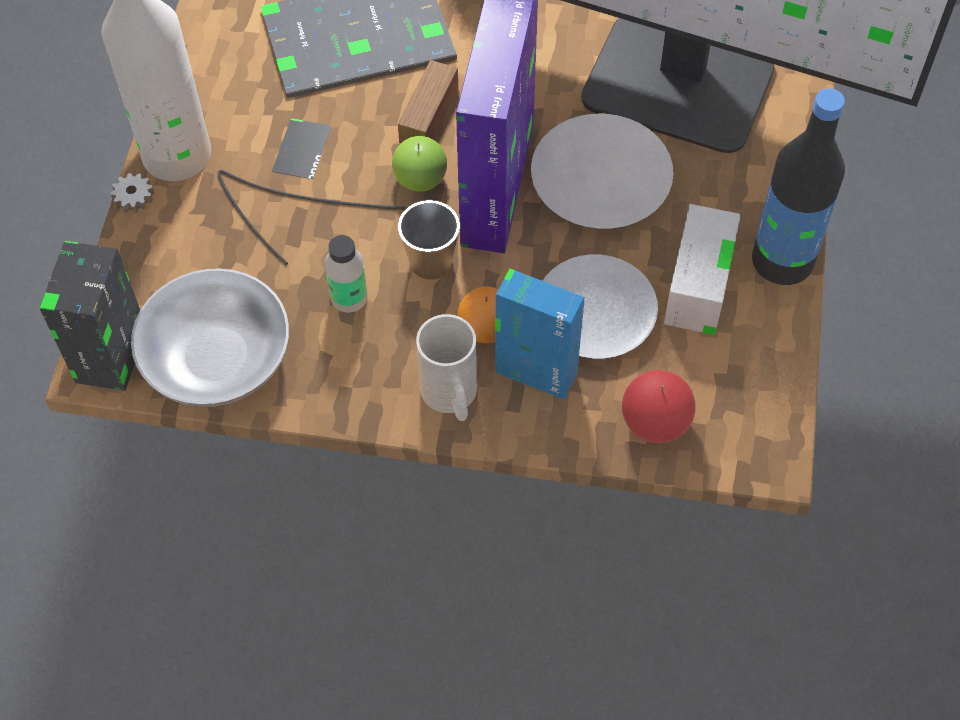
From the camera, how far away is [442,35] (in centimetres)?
205.2

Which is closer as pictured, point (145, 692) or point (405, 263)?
point (405, 263)

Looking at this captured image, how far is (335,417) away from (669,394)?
382 mm

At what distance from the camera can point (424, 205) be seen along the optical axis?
1838mm

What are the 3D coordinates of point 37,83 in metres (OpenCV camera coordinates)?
(-0.894, -0.558, 3.146)

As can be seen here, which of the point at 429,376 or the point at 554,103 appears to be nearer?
the point at 429,376

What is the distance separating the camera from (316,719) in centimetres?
249.5

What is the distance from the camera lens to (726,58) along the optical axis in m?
2.028

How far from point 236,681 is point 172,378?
0.885m

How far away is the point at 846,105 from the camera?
3103 mm

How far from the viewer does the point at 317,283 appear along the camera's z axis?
1.873 m

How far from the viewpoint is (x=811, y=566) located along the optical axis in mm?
2618

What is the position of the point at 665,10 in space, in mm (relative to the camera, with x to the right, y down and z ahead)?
(227, -428, 1909)

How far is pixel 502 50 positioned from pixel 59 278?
1.778 feet

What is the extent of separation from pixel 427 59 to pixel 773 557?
1.094 metres

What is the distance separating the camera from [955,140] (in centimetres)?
305.9

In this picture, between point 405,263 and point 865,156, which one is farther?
point 865,156
